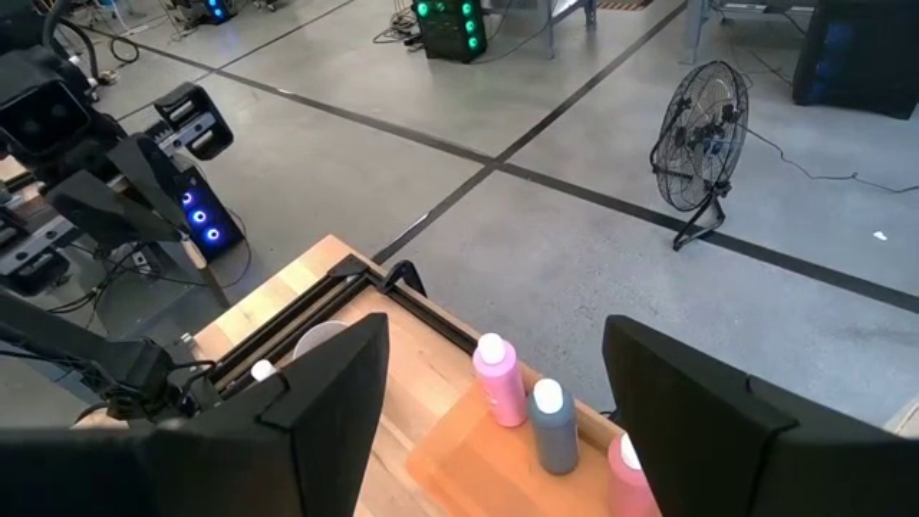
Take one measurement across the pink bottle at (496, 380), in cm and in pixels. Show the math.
Actual size ≈ 4.6 cm
Endpoints: (481, 384), (520, 375)
Apparent size = √((520 - 481)² + (384 - 375)²) = 40 px
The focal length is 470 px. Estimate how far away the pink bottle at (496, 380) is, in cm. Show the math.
Depth = focal length · actual size / apparent size = 470 · 4.6 / 40 = 54.0 cm
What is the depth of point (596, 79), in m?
2.914
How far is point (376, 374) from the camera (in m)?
0.094
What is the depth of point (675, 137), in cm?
187.8
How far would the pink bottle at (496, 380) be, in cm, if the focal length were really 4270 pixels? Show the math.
Depth = focal length · actual size / apparent size = 4270 · 4.6 / 40 = 491.1 cm
